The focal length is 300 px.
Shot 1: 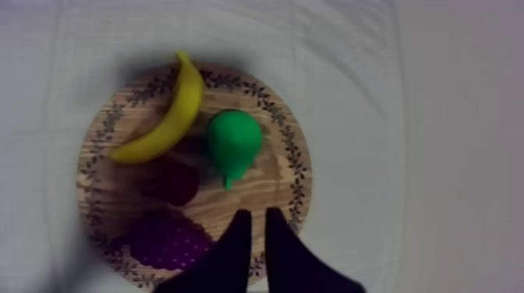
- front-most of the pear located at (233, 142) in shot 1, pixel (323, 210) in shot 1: pear located at (233, 142) in shot 1
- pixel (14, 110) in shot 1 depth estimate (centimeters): 26.7
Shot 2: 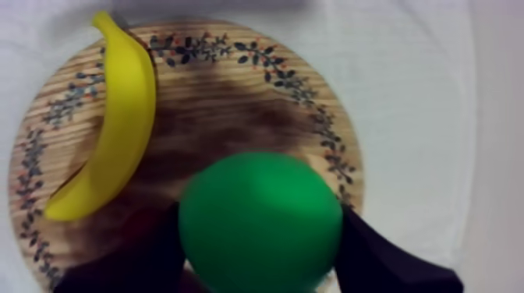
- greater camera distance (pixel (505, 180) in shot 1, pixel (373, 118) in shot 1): pixel (373, 118) in shot 1
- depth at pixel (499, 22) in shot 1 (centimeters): 32.8
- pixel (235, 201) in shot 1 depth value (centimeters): 38.4
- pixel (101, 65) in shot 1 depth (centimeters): 31.1
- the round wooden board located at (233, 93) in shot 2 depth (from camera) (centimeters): 21.4
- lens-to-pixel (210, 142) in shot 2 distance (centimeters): 22.0
